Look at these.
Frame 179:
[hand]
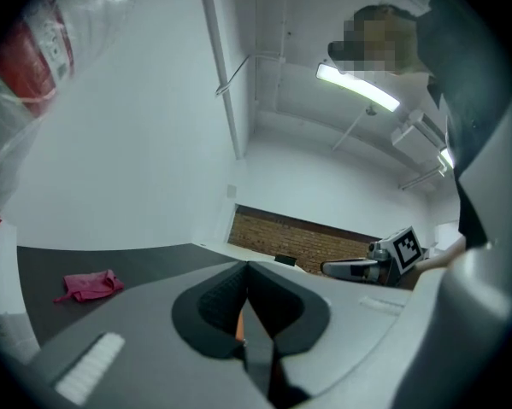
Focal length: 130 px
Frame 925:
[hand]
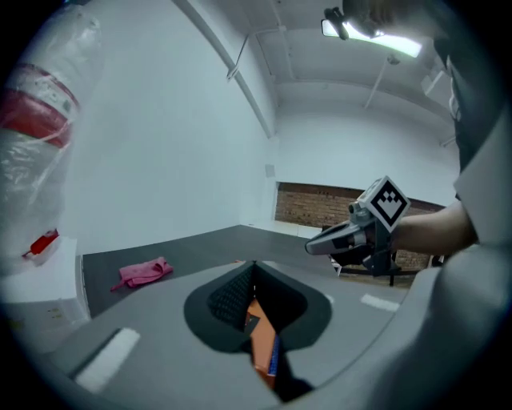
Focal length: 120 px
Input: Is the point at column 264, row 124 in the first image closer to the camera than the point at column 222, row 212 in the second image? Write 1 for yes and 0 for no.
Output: 0
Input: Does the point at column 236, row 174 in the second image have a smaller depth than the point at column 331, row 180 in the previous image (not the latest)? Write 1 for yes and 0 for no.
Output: 1
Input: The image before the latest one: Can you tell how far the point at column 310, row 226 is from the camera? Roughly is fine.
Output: ~2.0 metres.
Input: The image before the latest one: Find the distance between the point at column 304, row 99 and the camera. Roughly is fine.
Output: ~1.6 metres.
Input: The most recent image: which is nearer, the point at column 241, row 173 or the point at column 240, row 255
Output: The point at column 240, row 255.
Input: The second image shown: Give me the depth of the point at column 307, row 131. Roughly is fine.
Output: ~1.6 metres.
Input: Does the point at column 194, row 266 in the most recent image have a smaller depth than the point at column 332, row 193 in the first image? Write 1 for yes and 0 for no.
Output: 1
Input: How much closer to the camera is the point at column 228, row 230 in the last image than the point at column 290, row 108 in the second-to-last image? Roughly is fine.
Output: 0.9 metres.
